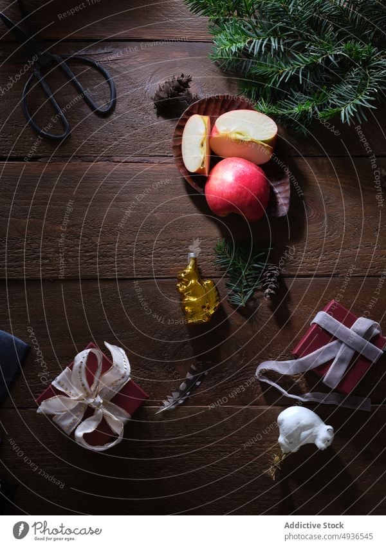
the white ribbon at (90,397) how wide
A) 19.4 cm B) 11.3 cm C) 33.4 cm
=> B
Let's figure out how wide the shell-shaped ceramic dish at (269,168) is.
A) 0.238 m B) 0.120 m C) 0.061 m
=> B
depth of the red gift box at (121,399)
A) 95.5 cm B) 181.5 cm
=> A
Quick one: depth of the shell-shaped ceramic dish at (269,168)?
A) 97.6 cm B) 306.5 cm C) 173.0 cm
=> A
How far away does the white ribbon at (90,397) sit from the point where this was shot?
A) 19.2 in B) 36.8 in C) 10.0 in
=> B
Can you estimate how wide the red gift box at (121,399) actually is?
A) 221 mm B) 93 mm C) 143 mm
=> B
